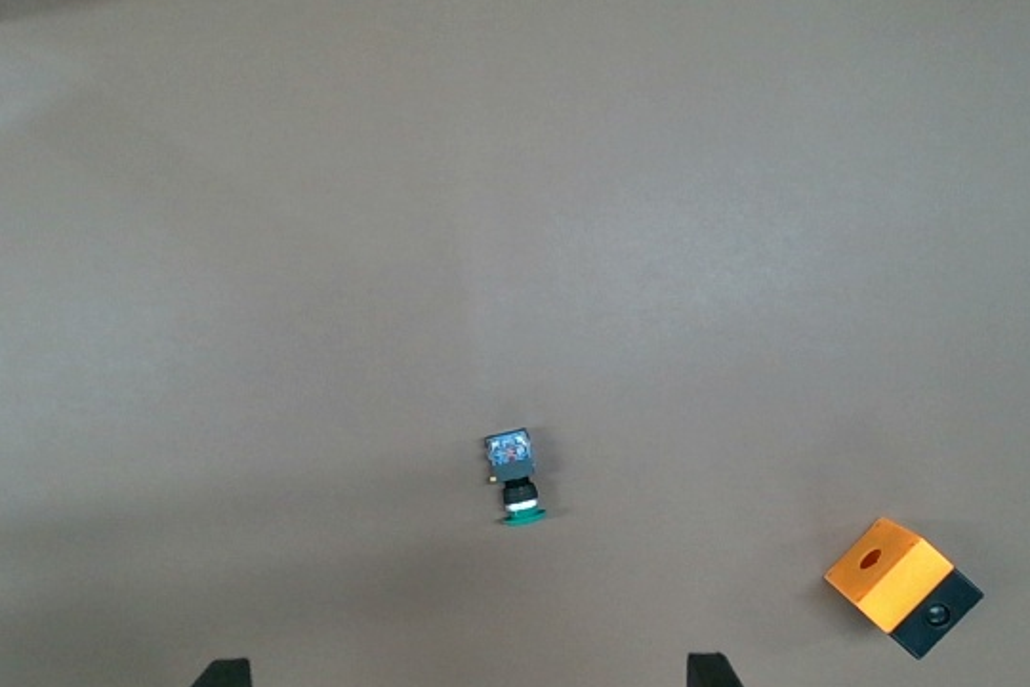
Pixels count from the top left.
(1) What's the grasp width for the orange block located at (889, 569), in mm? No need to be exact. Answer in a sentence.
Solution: I'd put it at 70 millimeters.
